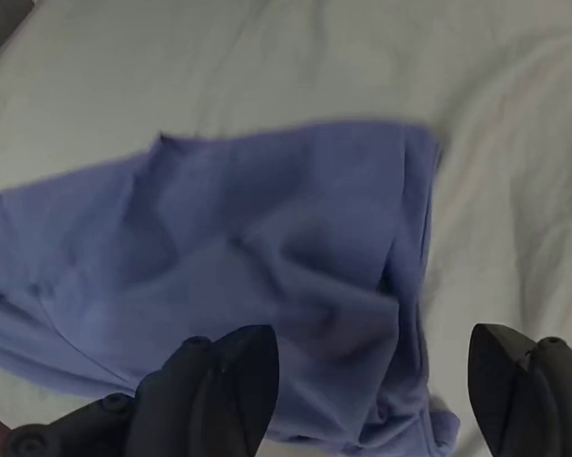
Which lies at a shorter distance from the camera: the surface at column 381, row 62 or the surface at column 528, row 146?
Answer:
the surface at column 528, row 146
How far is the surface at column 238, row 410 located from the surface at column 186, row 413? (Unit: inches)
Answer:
1.2 inches
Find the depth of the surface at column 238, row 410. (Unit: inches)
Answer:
3.9 inches
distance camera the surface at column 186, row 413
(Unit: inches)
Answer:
3.0 inches
